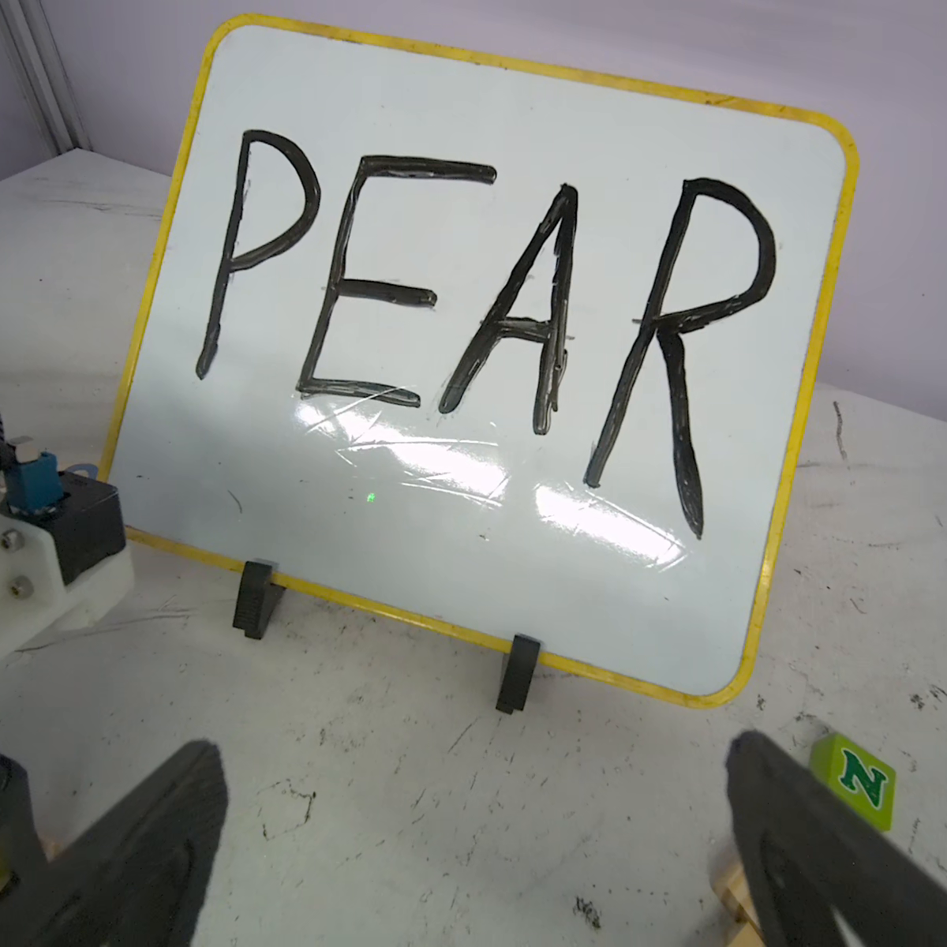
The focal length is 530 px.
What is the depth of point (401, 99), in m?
0.286
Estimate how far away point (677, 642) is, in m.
0.257
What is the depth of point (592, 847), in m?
0.240
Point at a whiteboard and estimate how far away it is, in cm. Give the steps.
Pixel: (328, 439)
Edges: (149, 280), (803, 420)
Span in the image = sqrt((803 - 149)**2 + (420 - 280)**2) = 669 px
True span ~ 35.0 cm
Distance from the camera = focal length * true span / span in the image = 530 * 35.0 / 669 = 27.7 cm
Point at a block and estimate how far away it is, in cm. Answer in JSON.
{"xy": [859, 777], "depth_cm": 25.4}
